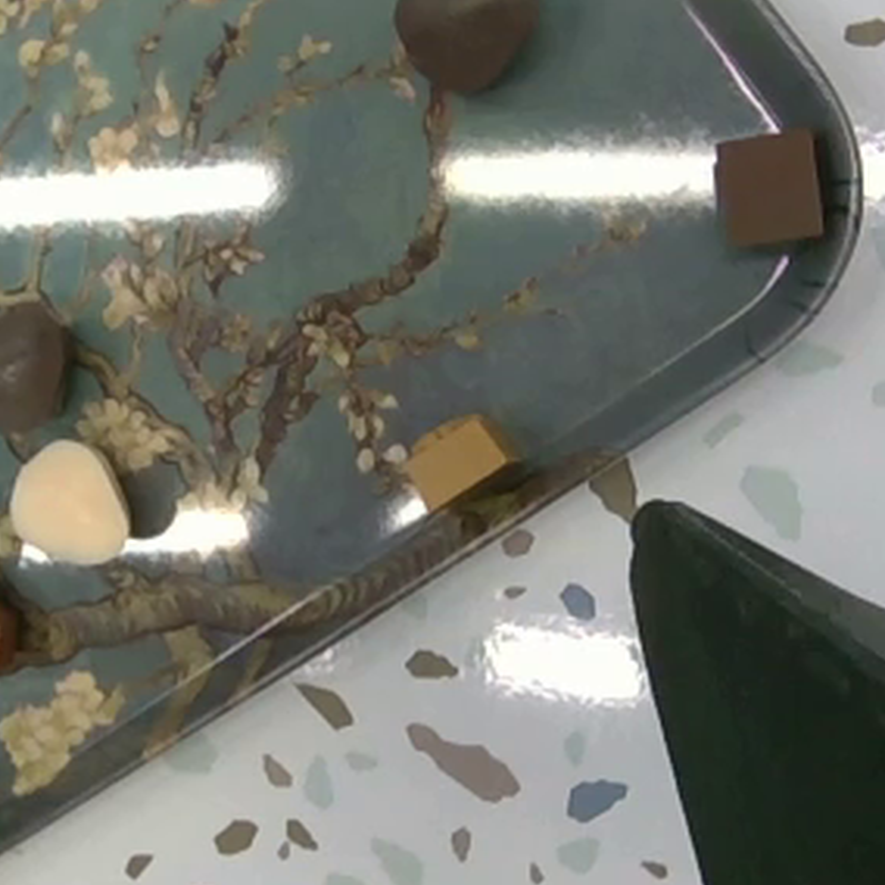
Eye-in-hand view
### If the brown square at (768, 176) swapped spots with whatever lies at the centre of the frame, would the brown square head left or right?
left

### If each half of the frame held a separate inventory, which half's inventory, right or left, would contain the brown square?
right

